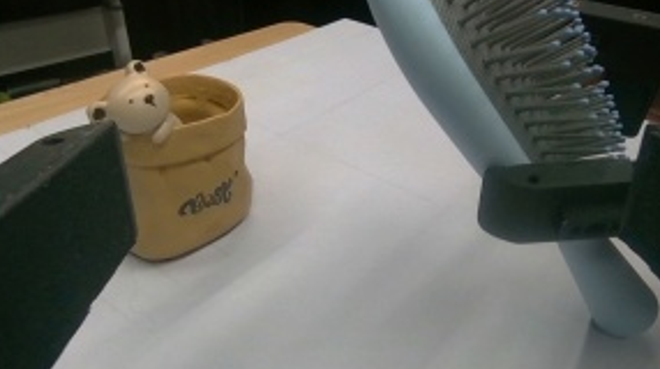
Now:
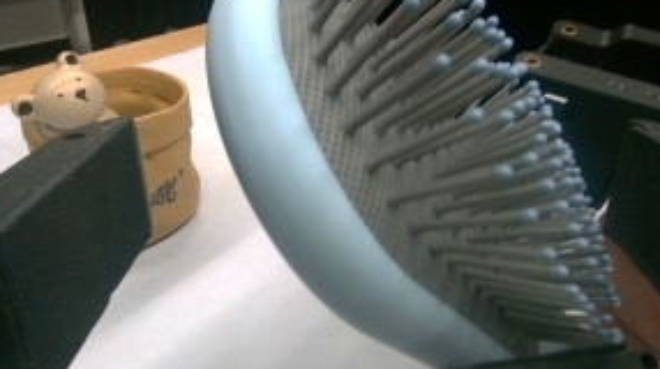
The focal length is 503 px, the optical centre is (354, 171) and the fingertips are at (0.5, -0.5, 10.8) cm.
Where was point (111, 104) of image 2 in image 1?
[173, 110]
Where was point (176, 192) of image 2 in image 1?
[231, 193]
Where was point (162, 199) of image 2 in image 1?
[219, 199]
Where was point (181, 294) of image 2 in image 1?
[237, 290]
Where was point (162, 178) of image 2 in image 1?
[219, 179]
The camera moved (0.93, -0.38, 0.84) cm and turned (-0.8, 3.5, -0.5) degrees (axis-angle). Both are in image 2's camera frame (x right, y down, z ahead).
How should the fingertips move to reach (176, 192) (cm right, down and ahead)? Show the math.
In image 1: (231, 193)
Lens distortion: small
Corrected for the turn = (231, 193) rotated by (0.8, -3.5, 0.5) degrees = (198, 185)
Disparity in x = 198 - 176 = 22 px
Pixels from centre = 198 - 354 = -156 px
Depth = (focal length * move right - pixels from centre * move ahead) / disparity = (503 * 0.93 - (-156) * 0.84) / 22 = (467.79 - (-131.04)) / 22 = 598.83 / 22 = 27.2 cm
Right of the camera = (x - centre x) * depth / focal length = (176 - 354) * 27.2 / 503 = -9.6 cm
Down from the camera = (y - centre y) * depth / focal length = (192 - 171) * 27.2 / 503 = 1.1 cm
From the fingertips = (right, down, depth) - fingertips = (-9.6, 1.1, 27.2) - (0.5, -0.5, 10.8) = (-10.1, 1.6, 16.4) cm
Between the fingers? no
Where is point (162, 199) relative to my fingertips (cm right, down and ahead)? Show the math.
In image 1: (219, 199)
Lens distortion: small
Corrected for the turn = (219, 199) rotated by (0.8, -3.5, 0.5) degrees = (185, 191)
Disparity in x = 185 - 162 = 23 px
Pixels from centre = 185 - 354 = -169 px
Depth = (focal length * move right - pixels from centre * move ahead) / disparity = (503 * 0.93 - (-169) * 0.84) / 23 = (467.79 - (-141.96)) / 23 = 609.75 / 23 = 26.5 cm
Right of the camera = (x - centre x) * depth / focal length = (162 - 354) * 26.5 / 503 = -10.1 cm
Down from the camera = (y - centre y) * depth / focal length = (199 - 171) * 26.5 / 503 = 1.5 cm
From the fingertips = (right, down, depth) - fingertips = (-10.1, 1.5, 26.5) - (0.5, -0.5, 10.8) = (-10.6, 2.0, 15.7) cm
Between the fingers? no
